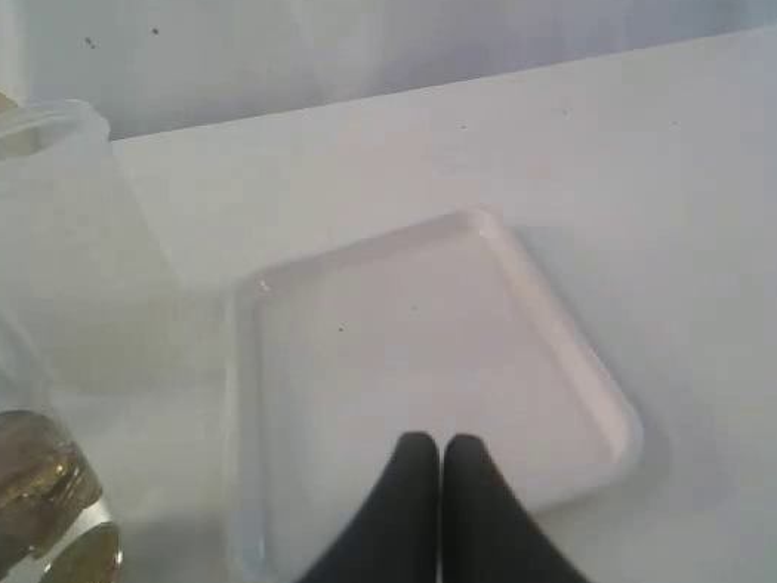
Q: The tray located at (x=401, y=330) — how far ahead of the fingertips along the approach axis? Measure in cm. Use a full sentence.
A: Depth-wise, along the approach, the tray located at (x=401, y=330) lies in front of the fingers by 29.6 centimeters.
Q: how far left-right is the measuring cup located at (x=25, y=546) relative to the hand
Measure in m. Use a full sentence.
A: Relative to the jaws, the side-to-side position of the measuring cup located at (x=25, y=546) is 0.160 meters to the left.
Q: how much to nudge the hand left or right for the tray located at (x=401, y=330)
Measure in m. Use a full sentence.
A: Lining my fingers up with the tray located at (x=401, y=330) takes a sideways move of 0.015 meters to the left.
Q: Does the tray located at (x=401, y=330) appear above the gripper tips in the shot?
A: Yes.
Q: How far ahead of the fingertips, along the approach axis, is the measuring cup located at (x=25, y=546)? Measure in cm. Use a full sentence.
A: Looking down the gripper's axis, the fingertips are behind the measuring cup located at (x=25, y=546) by 14.1 centimeters.
